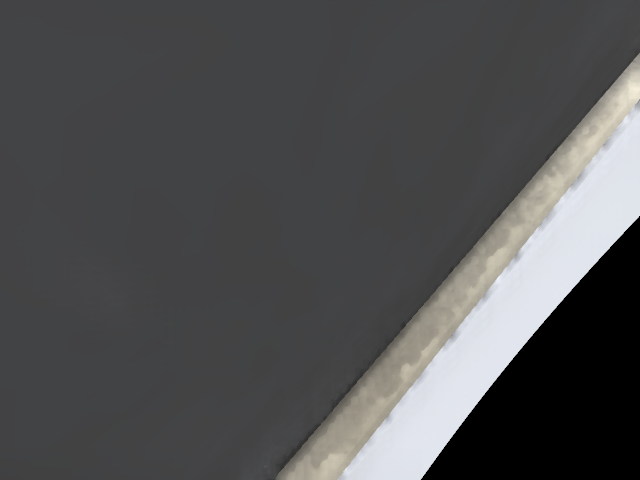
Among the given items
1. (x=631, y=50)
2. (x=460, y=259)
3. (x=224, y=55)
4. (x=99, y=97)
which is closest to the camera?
(x=99, y=97)

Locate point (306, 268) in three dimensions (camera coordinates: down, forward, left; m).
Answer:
(0.031, 0.334, 0.014)

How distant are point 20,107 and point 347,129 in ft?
0.629

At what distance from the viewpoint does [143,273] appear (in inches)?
7.28

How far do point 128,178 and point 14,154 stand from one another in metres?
0.040

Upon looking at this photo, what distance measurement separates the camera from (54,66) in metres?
0.108

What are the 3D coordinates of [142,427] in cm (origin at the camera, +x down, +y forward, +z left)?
(16.9, 28.1, 16.0)

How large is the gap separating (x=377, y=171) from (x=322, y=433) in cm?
108.5

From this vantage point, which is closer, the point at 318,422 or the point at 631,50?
the point at 318,422

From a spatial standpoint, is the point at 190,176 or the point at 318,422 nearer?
the point at 190,176

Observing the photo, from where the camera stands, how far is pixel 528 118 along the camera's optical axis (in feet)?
2.276

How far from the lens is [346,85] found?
0.217m

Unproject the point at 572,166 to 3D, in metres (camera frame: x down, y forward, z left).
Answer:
(-0.354, 1.499, -1.217)

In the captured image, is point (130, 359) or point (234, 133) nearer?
point (234, 133)

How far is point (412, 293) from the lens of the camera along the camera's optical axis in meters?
0.922

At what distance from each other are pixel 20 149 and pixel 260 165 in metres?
0.115

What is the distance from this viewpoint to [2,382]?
161 millimetres

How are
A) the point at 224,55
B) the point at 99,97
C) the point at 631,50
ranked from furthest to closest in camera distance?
the point at 631,50 → the point at 224,55 → the point at 99,97

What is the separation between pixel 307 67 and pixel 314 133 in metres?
0.046

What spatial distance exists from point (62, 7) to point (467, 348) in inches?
5.95

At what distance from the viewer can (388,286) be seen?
0.652 metres

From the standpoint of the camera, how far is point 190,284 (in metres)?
0.219

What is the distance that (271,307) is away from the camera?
0.327 m
